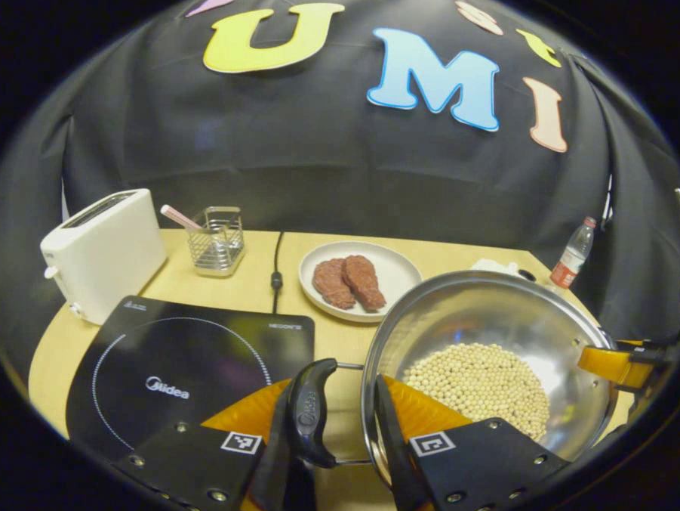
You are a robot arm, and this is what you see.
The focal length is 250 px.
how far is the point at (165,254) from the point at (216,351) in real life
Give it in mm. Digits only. 329
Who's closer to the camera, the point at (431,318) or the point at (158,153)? point at (431,318)
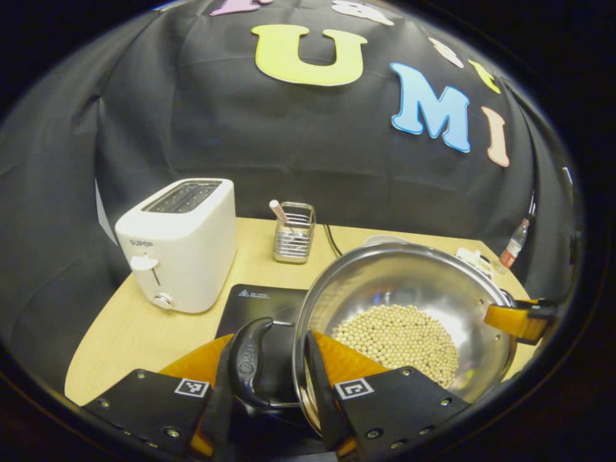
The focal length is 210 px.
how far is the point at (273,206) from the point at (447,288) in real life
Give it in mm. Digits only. 311
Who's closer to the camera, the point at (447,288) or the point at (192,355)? point at (192,355)
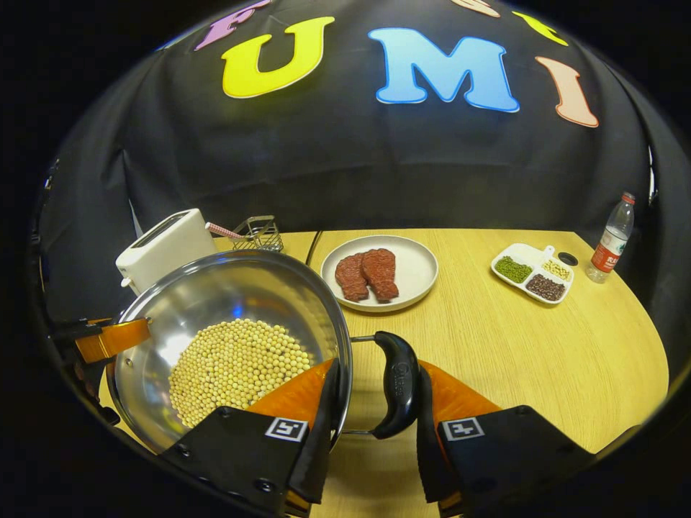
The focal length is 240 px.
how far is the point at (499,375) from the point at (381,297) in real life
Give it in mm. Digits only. 217
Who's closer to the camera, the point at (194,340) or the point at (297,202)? point at (194,340)
